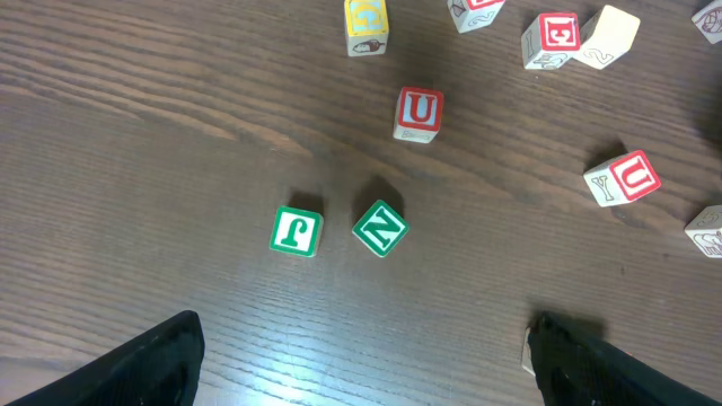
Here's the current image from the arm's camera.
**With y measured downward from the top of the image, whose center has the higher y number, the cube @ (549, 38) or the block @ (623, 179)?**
The block

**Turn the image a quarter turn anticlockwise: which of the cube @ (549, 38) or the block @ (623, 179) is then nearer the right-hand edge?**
The block

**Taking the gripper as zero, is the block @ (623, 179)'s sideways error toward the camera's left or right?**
Right

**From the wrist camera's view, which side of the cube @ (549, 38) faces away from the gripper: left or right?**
Right

